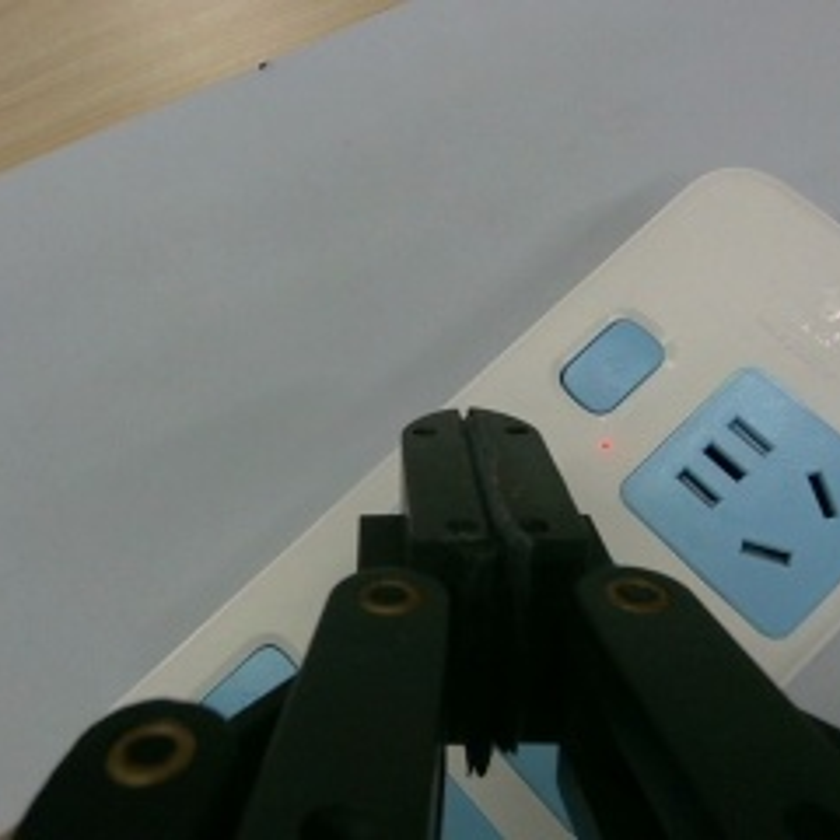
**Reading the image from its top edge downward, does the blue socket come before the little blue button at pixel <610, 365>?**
no

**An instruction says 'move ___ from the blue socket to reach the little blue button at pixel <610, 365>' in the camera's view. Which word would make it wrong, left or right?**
right

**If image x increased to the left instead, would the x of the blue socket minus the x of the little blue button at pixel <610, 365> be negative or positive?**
negative

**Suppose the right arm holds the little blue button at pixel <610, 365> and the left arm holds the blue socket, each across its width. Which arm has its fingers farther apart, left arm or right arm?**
left arm

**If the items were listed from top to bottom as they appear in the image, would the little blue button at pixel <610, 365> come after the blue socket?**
no

